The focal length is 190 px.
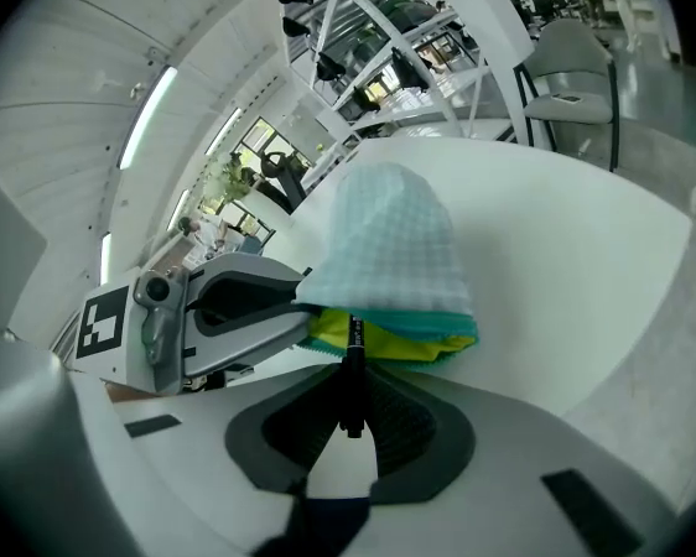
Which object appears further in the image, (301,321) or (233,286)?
(233,286)

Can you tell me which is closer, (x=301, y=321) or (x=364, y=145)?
(x=301, y=321)

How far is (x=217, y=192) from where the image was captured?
42.8 cm

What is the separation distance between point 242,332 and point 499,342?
0.512 ft

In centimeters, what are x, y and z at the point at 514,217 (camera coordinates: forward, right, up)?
(11.3, 13.0, 4.7)

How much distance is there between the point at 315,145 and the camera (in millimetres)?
4335

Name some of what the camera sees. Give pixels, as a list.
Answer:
- thin black pen [352,407]

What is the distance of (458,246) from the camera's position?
0.14 m

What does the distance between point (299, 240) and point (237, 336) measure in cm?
37.8

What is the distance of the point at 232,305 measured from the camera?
0.14 meters

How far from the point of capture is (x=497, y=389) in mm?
77

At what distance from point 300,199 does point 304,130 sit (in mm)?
4574

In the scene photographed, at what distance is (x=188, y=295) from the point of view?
0.12 m

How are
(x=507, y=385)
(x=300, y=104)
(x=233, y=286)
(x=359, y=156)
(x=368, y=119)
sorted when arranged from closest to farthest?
(x=507, y=385), (x=233, y=286), (x=359, y=156), (x=368, y=119), (x=300, y=104)

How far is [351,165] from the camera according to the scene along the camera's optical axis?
509 mm

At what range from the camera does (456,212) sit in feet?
0.52

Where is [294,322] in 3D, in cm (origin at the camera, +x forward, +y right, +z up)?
(10.8, -3.2, -2.6)

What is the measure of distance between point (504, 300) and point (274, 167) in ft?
4.05
